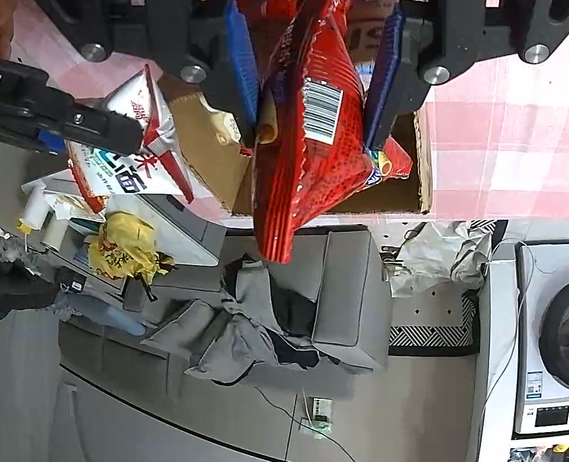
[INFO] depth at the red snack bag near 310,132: 99 millimeters.
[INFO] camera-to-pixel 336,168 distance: 108 millimeters.
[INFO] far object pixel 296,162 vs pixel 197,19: Pixel 296,162.
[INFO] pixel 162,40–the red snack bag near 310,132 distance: 51 millimeters.
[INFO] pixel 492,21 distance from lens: 56 millimeters.
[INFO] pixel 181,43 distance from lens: 68 millimeters.
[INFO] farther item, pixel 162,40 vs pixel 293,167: Pixel 293,167.
